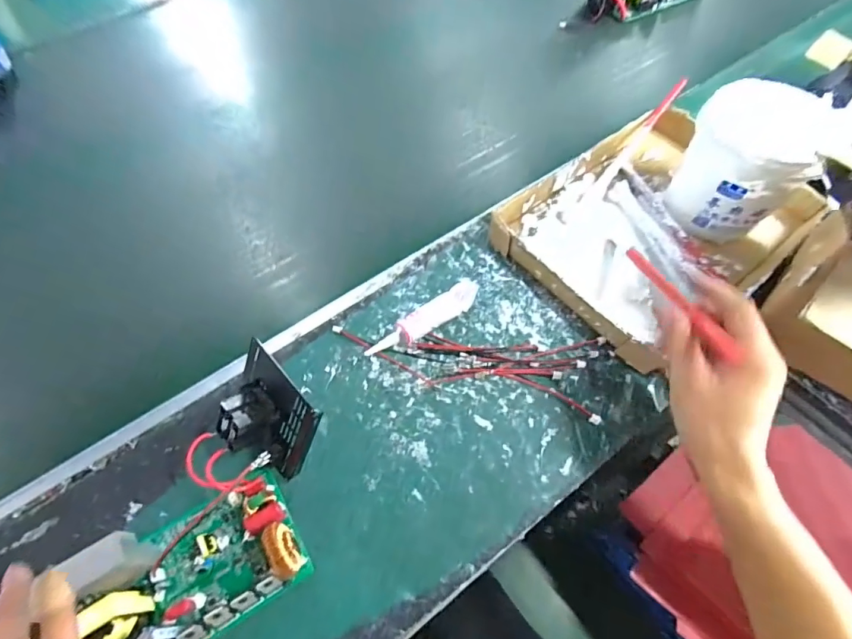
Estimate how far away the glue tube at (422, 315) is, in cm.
45.1
